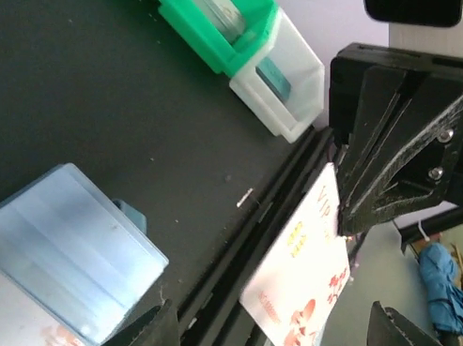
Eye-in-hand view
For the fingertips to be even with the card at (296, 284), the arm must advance 29 millimeters.
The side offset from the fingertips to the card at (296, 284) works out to 7 millimeters to the right.
